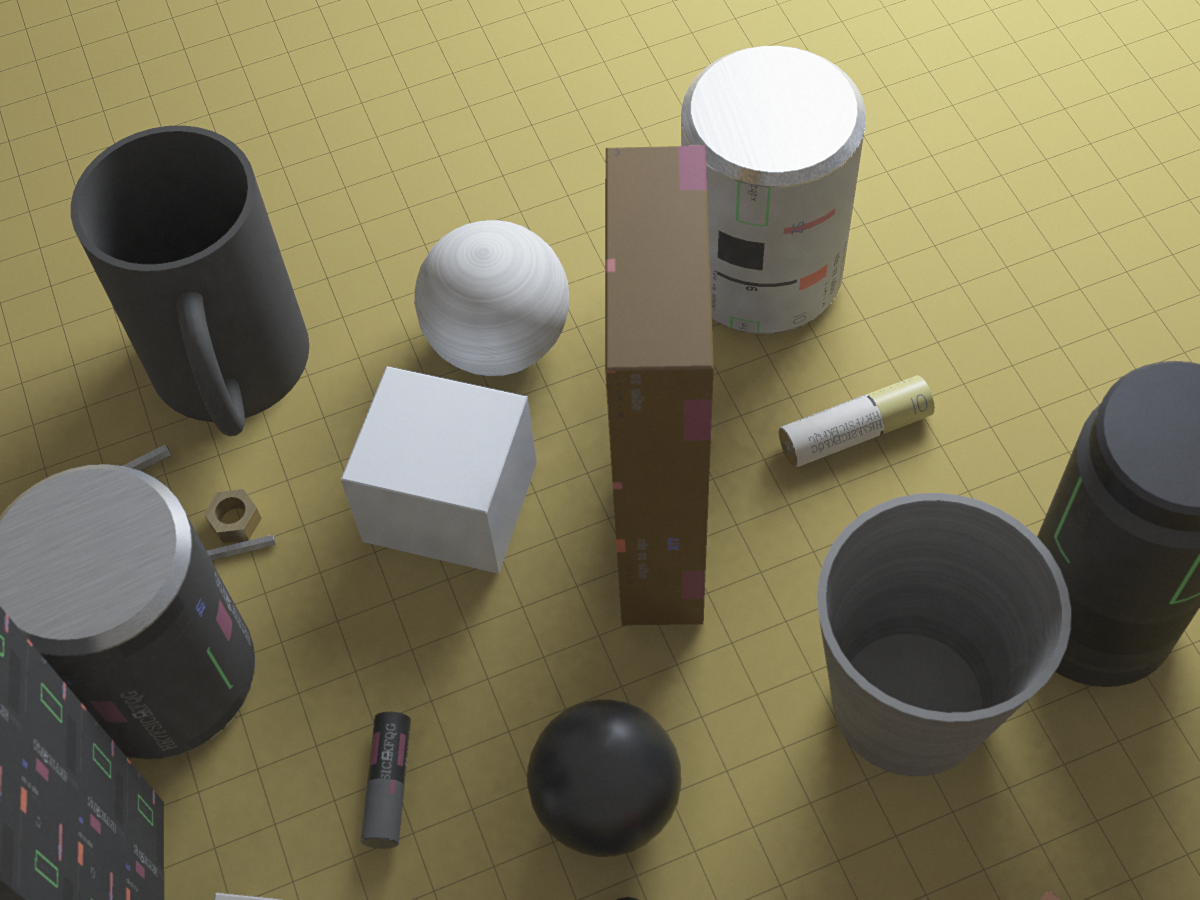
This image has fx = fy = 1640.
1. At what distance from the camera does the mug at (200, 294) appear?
644 mm
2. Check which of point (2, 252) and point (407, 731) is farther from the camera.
point (2, 252)
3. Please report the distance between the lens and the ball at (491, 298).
675 mm
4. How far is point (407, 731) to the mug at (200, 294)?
189 mm
